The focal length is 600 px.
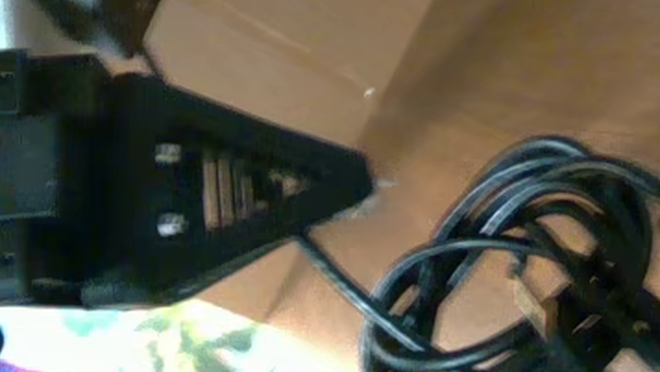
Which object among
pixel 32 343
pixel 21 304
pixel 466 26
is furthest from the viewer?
pixel 32 343

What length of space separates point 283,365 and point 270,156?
2.085 feet

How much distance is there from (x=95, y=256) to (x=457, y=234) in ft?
0.328

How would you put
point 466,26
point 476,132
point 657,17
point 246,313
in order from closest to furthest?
point 657,17 → point 476,132 → point 466,26 → point 246,313

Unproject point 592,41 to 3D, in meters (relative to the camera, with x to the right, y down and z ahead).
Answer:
(0.209, -0.115, 0.459)

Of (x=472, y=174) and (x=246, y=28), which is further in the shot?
(x=246, y=28)

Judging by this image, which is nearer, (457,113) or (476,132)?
(476,132)

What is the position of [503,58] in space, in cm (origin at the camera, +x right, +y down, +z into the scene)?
(17.6, -12.9, 59.3)

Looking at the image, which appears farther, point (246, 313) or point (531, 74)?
point (246, 313)

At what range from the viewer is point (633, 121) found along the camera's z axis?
37.2 cm

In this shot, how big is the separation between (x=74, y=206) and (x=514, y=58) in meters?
0.493

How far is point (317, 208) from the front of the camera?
0.193m

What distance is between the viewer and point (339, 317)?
680 millimetres

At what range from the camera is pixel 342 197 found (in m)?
0.196

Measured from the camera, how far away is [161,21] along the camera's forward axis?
843 mm

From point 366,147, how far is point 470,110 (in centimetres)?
29.1

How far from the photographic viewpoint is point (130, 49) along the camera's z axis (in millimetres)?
221

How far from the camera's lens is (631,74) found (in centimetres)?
39.5

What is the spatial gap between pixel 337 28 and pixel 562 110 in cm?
50.2

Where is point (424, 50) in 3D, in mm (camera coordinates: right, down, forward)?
(135, -190, 839)

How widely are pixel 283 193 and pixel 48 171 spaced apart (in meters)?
0.067

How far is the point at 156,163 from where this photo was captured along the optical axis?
181 millimetres

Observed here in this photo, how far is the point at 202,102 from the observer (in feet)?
0.620
